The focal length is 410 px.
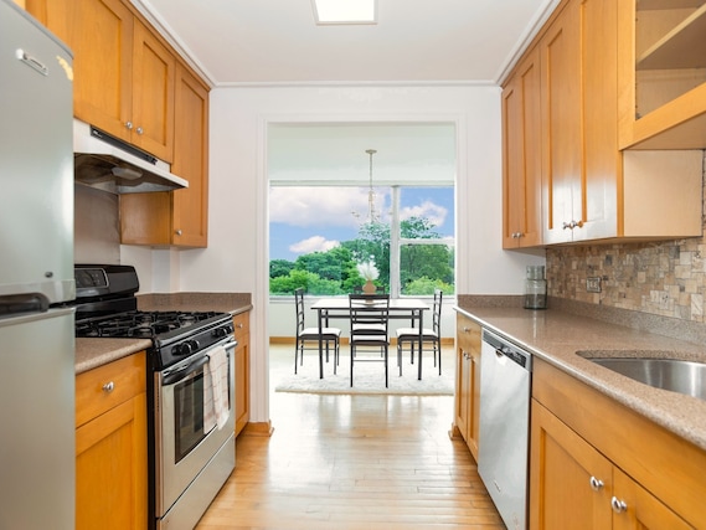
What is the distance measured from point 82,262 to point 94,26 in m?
1.12

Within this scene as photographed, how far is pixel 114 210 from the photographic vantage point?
246 cm

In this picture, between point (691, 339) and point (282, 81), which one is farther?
point (282, 81)

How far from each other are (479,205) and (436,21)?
1173 millimetres

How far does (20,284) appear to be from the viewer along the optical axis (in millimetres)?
889

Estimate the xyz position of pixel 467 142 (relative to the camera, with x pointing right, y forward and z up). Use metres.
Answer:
(0.79, 2.81, 0.84)

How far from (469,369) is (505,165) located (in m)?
1.36

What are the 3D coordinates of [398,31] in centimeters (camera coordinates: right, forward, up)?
(25, 222, 125)

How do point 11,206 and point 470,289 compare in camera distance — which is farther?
point 470,289

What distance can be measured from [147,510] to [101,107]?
1.67m

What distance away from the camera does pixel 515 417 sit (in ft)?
5.32

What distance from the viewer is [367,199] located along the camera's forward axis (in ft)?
20.8

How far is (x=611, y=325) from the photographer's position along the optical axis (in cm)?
189

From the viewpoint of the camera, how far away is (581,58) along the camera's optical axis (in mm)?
1709

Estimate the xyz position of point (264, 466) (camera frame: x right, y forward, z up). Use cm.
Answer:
(-52, 247, -119)

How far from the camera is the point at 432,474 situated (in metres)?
2.33

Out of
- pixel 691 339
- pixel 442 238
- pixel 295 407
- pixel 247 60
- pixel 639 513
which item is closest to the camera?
pixel 639 513

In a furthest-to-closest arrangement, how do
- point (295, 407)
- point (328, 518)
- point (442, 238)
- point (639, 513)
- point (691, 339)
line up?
point (442, 238), point (295, 407), point (328, 518), point (691, 339), point (639, 513)

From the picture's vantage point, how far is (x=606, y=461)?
1.01 meters

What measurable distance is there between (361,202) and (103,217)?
14.3 feet

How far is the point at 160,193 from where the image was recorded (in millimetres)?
2537

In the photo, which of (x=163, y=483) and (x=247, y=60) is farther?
(x=247, y=60)

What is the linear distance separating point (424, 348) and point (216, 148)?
3.90m
